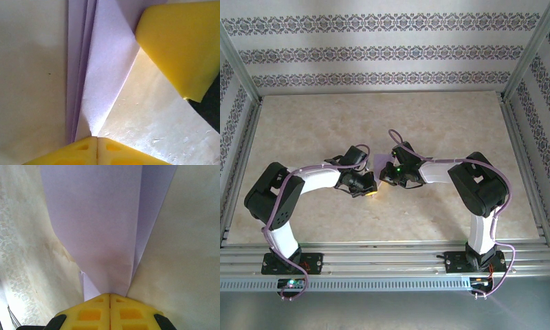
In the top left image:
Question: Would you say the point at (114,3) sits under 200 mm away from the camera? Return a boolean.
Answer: True

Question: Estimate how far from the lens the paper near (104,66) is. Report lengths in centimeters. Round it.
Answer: 8 cm.

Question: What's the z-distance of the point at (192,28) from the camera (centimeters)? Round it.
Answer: 7 cm.

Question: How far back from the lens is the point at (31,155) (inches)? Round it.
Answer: 3 in.

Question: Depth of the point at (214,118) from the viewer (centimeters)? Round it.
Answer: 6 cm.

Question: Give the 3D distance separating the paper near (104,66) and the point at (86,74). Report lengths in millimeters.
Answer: 9 mm.

